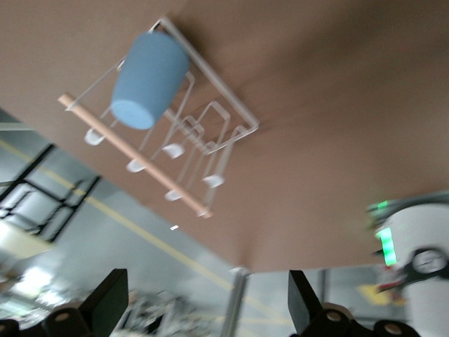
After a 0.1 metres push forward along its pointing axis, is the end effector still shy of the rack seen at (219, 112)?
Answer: Yes.
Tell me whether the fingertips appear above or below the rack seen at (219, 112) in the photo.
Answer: Below.
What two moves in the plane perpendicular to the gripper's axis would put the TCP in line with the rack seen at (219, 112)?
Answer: Left: 0.002 metres, up: 0.137 metres.
